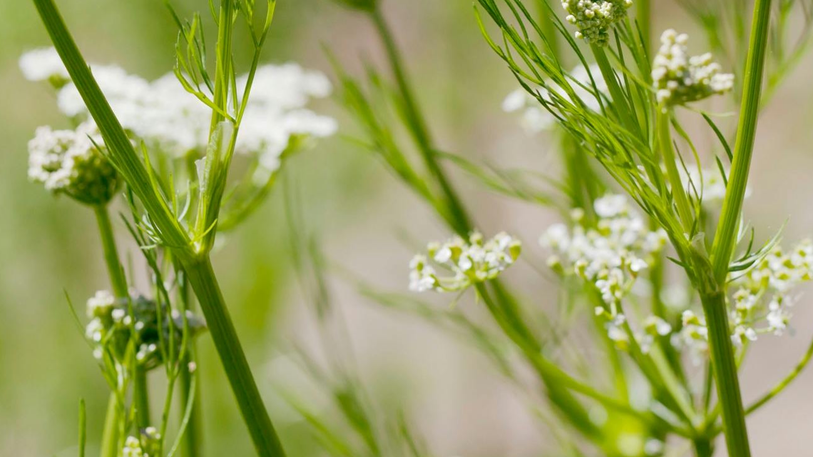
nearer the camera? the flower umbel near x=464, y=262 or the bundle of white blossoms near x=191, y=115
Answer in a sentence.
The nearer one is the flower umbel.
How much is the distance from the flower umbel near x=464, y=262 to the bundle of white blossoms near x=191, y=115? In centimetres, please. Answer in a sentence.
My estimate is 5.8 centimetres.
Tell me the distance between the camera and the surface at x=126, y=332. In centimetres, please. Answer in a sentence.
That's 19.3 centimetres.
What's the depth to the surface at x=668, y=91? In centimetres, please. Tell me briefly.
Somewhere near 17.8 centimetres.
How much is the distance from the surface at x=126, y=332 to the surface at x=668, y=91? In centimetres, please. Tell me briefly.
Looks like 7.4 centimetres.
